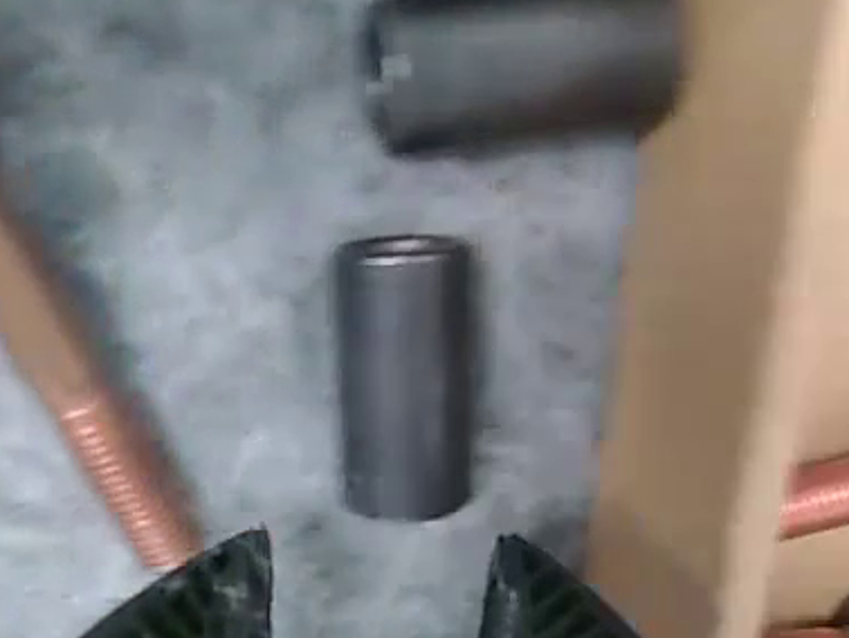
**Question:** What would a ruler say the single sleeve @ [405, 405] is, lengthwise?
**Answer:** 3.8 cm

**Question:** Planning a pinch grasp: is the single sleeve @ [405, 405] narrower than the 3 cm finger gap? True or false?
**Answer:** True

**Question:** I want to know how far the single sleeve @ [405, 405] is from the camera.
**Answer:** 13.4 cm

